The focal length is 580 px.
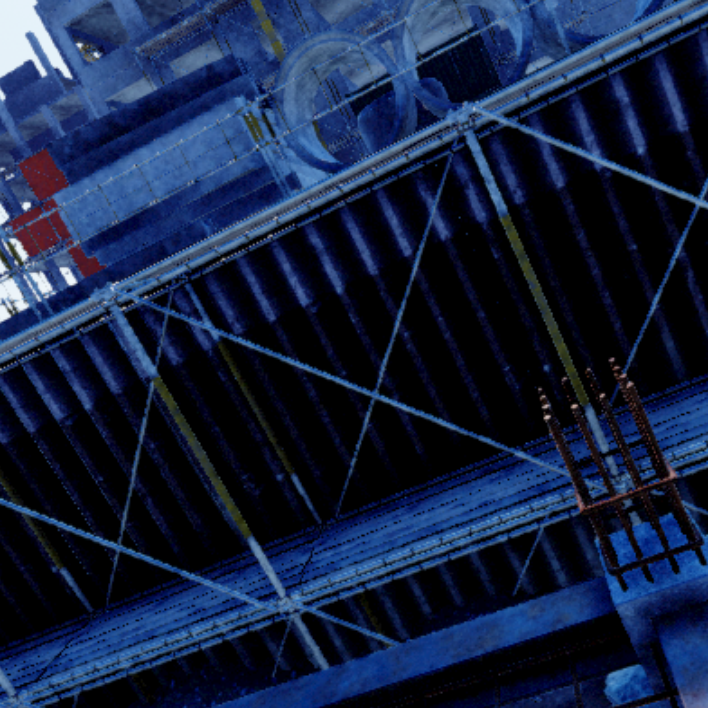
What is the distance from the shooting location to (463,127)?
16.7ft

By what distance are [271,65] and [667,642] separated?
105 feet

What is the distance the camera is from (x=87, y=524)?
9542mm

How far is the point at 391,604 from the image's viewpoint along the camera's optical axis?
8.61 metres

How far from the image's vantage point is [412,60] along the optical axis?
785 centimetres

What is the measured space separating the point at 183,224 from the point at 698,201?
30.0 feet

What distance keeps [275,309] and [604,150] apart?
14.9 feet

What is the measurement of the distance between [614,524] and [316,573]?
3985mm

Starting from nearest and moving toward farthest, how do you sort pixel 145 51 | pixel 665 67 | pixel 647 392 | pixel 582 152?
pixel 582 152, pixel 665 67, pixel 647 392, pixel 145 51

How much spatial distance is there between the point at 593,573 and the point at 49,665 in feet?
24.8

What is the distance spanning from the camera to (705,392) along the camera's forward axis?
6348mm

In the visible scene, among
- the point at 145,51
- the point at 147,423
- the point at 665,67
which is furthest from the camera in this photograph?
the point at 145,51

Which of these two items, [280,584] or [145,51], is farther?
[145,51]

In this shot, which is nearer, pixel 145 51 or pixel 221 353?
pixel 221 353

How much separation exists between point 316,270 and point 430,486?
3340 millimetres

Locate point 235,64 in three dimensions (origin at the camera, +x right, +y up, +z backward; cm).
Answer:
(-215, 550, -1126)

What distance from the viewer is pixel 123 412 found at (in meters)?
8.85

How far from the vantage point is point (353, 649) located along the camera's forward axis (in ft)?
29.7

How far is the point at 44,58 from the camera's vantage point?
61.9 metres

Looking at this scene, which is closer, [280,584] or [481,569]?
[280,584]

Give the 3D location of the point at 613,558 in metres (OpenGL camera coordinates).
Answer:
(1.42, -1.11, -2.99)

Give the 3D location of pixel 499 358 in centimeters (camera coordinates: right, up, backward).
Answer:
(190, -6, -724)

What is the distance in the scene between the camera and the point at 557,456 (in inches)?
266
